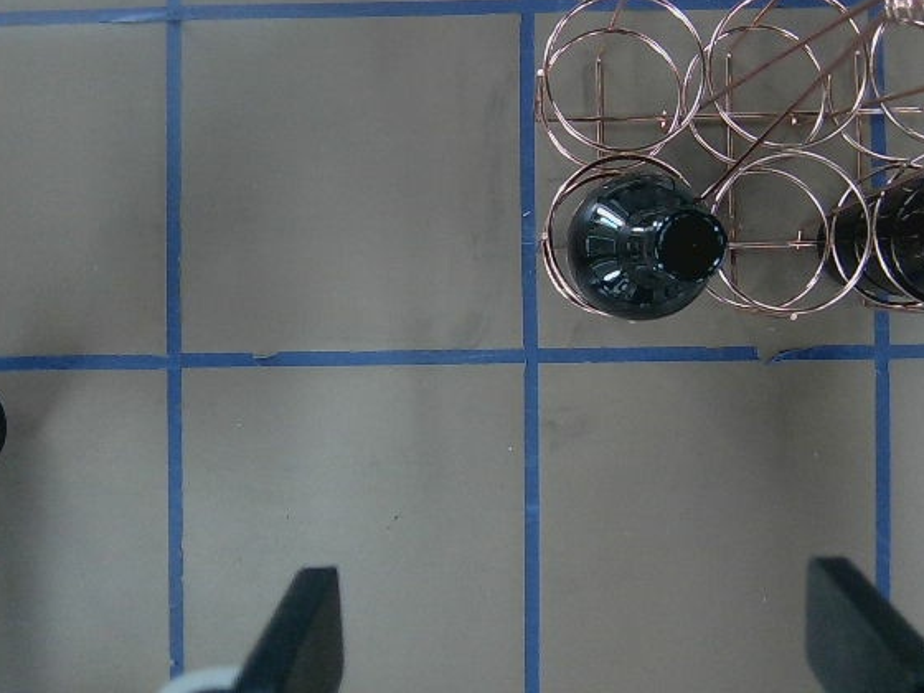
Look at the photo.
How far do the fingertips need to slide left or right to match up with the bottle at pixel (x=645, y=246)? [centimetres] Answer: 3.6 right
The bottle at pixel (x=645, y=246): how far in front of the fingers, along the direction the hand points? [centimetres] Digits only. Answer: 12.5
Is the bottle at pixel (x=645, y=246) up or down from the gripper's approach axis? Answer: up
